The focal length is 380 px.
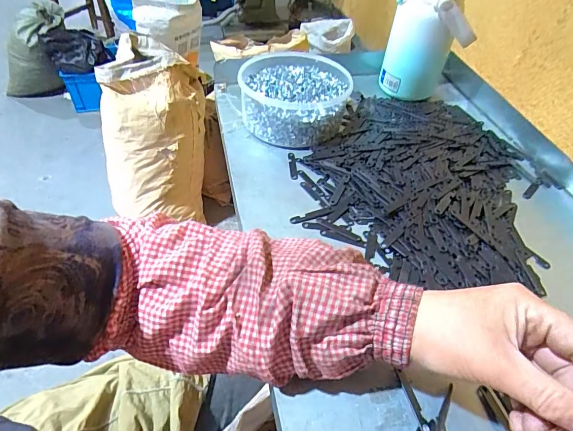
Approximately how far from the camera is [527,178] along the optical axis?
0.49 metres

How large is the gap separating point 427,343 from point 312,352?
0.07 metres

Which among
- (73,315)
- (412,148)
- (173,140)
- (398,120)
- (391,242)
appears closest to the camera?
(73,315)

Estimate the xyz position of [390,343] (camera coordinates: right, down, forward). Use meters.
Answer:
(0.068, 0.084, 0.253)

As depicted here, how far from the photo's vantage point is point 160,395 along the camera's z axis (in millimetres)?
502

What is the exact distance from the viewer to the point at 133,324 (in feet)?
0.96

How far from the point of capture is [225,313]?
0.906 ft

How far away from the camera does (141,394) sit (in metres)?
0.49

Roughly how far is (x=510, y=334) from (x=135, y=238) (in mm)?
265

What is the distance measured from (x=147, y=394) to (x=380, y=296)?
38.4 centimetres

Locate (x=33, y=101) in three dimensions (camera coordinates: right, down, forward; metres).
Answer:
(-1.326, -0.597, 1.992)

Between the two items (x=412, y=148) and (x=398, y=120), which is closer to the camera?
(x=412, y=148)

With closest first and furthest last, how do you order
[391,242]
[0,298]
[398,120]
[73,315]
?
[0,298]
[73,315]
[391,242]
[398,120]

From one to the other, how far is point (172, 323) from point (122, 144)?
1.02 m

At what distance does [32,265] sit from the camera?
0.742ft

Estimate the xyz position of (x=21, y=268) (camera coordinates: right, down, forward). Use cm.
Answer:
(-15.5, 3.1, 22.1)

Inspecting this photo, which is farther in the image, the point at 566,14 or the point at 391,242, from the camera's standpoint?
the point at 566,14

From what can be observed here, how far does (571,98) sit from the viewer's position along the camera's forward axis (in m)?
1.26

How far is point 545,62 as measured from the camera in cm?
137.0

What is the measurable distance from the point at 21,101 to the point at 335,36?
69.37 inches

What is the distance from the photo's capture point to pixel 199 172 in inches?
52.78

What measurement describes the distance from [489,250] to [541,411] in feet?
0.68

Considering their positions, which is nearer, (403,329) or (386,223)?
(403,329)
